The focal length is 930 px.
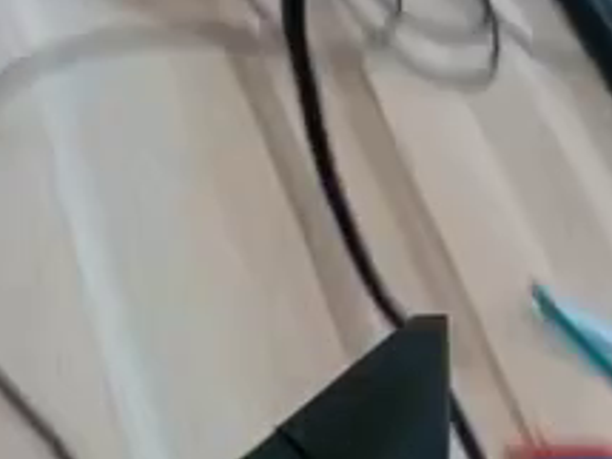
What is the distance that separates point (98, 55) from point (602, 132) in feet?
0.75

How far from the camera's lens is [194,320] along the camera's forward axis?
293mm

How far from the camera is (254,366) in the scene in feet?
0.95

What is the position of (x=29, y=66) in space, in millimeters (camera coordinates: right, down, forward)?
(-90, -55, 328)

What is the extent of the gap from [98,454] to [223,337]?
51mm

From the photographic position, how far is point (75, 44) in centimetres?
34.0

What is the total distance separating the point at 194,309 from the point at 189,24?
0.13 meters

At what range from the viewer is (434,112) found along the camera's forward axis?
1.273 ft

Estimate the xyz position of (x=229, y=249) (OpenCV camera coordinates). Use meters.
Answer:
(-0.024, 0.006, 0.312)

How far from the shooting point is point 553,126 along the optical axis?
41.2 cm

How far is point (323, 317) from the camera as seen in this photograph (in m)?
0.31

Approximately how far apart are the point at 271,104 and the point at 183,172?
0.05 meters

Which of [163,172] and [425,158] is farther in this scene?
[425,158]

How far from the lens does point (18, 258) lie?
0.936 feet

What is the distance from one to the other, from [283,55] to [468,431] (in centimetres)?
16.7

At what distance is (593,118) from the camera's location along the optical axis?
427 mm

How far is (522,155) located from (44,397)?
22.1 cm

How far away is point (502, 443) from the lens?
30.4cm

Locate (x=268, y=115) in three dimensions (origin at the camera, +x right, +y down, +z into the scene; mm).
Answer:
(-12, -43, 353)
